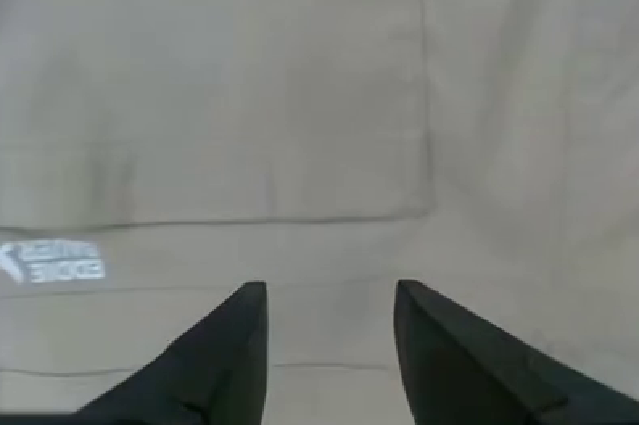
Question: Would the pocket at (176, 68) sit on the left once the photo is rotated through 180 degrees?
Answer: No

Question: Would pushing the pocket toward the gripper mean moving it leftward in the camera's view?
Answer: No

